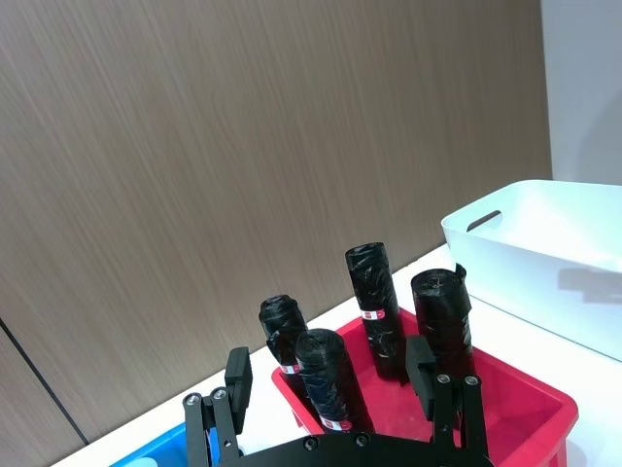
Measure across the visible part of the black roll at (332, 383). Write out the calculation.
Real size ≈ 4.1 cm
Edges: (307, 392), (355, 376)
Size in pixels = √((355 - 307)² + (392 - 376)²) = 51 px
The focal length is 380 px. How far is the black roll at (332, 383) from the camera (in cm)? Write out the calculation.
Depth = focal length × real size / size in pixels = 380 × 4.1 / 51 = 30.5 cm
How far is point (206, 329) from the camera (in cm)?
55.3
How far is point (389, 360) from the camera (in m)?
0.440
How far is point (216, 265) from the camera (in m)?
0.544
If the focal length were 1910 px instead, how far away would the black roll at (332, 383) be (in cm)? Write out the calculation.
Depth = focal length × real size / size in pixels = 1910 × 4.1 / 51 = 153.5 cm
